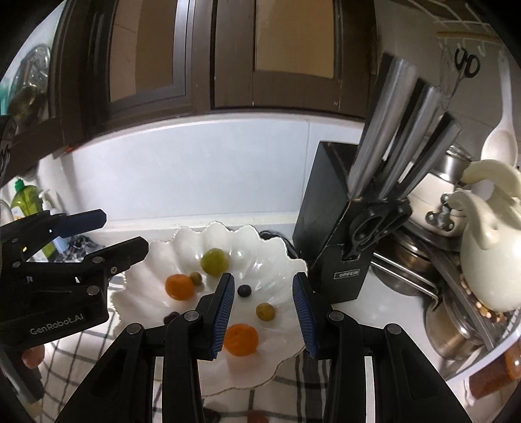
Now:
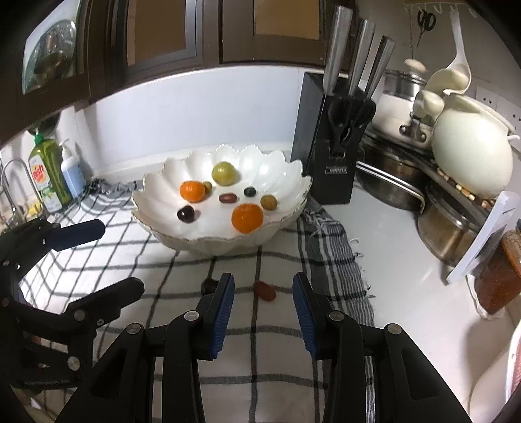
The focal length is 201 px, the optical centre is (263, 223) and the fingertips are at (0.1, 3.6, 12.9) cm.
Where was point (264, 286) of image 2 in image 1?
[257, 416]
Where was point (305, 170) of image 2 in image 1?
[310, 270]
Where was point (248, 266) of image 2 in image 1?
[242, 395]
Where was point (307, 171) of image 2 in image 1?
[312, 273]
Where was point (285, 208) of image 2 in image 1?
[284, 323]
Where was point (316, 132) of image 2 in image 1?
[330, 239]
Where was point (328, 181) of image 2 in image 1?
[336, 283]
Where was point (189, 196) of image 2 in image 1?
[175, 294]
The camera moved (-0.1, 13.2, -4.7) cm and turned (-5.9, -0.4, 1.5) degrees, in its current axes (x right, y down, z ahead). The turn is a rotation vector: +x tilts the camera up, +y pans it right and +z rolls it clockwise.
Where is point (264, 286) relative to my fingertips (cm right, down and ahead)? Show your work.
Match in image 1: (257, 416)
Lens distortion: too large to triangulate
Depth ≈ 21.7 cm
Right of the camera ≈ 0.1 cm
Down from the camera ≈ 7.0 cm
Offset = (right, down, depth) − fingertips = (0.1, 7.0, 21.7) − (0.1, 3.6, 12.9) = (0.0, 3.4, 8.8) cm
Between the fingers? no
